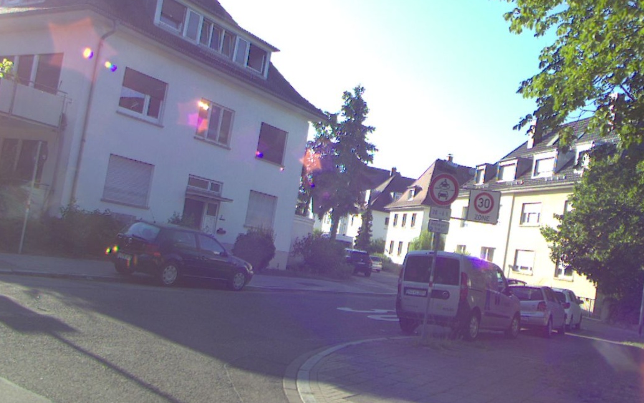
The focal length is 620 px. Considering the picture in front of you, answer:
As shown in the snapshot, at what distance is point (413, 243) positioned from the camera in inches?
2290

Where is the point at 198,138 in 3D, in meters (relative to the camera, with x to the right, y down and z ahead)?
(-4.50, -2.21, 23.15)

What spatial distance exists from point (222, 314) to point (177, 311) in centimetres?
91

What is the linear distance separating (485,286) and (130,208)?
12.5 m

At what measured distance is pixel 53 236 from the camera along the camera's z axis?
17.3m

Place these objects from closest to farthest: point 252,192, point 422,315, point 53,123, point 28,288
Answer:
point 28,288
point 422,315
point 53,123
point 252,192

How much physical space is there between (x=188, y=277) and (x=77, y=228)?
13.3ft

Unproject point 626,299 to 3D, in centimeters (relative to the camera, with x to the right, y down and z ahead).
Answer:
(1432, 444, 2789)

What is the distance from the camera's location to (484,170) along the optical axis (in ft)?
163

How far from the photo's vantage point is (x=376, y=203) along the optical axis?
77387 millimetres

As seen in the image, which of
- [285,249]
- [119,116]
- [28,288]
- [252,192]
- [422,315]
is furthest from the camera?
[285,249]

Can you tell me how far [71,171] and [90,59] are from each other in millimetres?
3300

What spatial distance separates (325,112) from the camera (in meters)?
33.5

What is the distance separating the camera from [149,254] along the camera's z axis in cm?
1465

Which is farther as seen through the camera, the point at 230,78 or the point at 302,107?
the point at 302,107

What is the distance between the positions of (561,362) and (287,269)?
19453mm

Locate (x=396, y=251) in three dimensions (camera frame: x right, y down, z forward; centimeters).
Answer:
(813, 520, 6549)

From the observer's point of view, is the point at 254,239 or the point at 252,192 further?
the point at 252,192

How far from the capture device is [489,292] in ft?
45.3

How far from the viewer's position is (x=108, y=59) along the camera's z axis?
19.9m

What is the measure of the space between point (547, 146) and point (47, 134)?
36.8m

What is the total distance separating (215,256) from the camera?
53.4 ft
